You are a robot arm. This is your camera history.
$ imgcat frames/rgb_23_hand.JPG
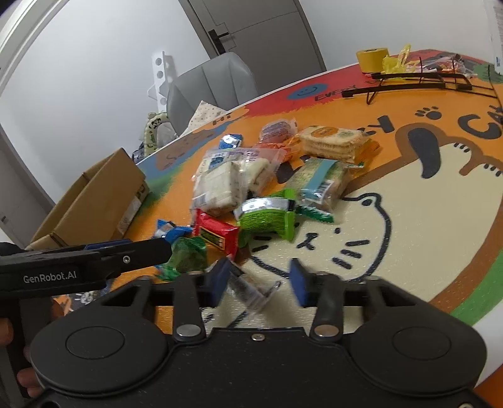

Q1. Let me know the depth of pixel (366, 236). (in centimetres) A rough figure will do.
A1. 17 cm

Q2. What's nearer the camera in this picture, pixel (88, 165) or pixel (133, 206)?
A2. Pixel (133, 206)

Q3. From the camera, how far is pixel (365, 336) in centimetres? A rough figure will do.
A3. 5 cm

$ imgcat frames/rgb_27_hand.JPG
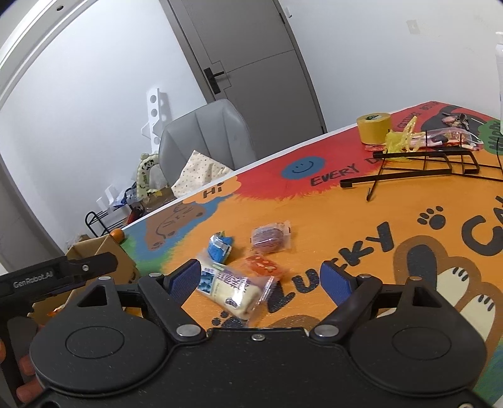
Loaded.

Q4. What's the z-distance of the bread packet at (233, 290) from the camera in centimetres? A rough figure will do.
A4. 25 cm

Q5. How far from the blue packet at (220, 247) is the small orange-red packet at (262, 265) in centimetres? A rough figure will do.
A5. 8 cm

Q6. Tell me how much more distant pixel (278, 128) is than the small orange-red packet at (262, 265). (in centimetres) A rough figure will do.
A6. 171 cm

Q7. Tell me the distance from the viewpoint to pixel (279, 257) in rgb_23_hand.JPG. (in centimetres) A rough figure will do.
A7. 19 cm

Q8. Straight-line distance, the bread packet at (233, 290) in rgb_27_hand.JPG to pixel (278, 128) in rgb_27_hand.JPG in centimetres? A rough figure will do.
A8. 192 cm

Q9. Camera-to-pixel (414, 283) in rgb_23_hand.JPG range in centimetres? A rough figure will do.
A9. 12 cm

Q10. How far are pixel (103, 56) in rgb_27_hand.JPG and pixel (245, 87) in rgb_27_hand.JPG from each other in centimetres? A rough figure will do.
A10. 135 cm

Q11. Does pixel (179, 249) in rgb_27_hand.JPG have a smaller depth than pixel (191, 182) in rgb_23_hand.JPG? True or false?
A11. False

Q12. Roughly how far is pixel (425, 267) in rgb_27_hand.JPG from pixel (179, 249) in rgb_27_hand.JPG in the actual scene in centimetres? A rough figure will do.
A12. 39 cm

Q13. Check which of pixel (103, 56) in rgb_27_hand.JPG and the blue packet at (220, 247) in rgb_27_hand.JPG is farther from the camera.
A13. Pixel (103, 56) in rgb_27_hand.JPG

